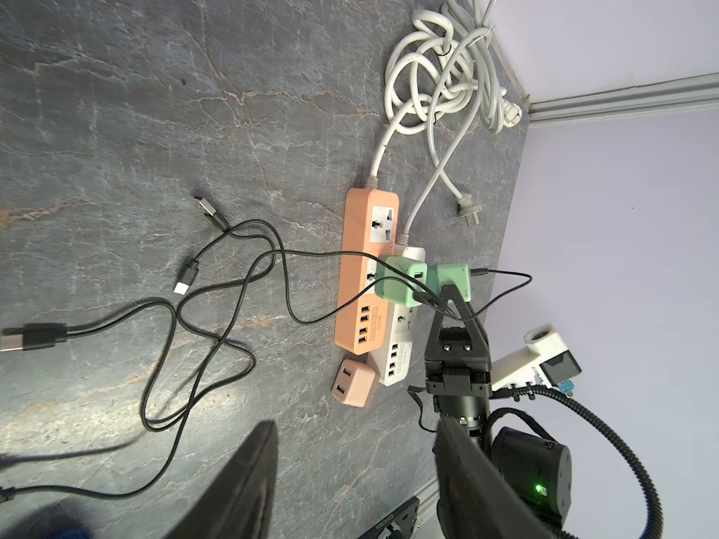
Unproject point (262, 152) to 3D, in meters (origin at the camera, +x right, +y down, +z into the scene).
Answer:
(-0.076, -0.086, 0.235)

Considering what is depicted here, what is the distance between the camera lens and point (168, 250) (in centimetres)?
20.0

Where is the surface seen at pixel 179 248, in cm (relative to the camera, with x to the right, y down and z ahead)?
(-12.4, -1.4, 20.5)

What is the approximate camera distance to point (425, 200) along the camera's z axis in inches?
16.27

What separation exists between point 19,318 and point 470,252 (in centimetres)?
54.2

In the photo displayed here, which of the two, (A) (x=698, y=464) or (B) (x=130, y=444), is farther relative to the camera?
(A) (x=698, y=464)

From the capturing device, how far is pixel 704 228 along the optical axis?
508mm

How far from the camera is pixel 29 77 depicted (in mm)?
144

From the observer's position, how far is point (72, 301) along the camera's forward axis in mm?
170

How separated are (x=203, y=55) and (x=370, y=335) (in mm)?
264

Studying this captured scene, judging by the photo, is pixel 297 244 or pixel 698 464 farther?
pixel 698 464

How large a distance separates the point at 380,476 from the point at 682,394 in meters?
0.509

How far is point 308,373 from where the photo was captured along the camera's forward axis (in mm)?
311

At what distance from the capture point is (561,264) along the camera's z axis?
0.625 m

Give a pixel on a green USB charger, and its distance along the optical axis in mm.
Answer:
[454, 279], 315 mm

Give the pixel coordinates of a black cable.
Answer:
(215, 335)

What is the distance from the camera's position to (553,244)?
0.635 meters

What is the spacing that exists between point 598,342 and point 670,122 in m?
0.383

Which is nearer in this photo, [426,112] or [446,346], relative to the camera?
[446,346]
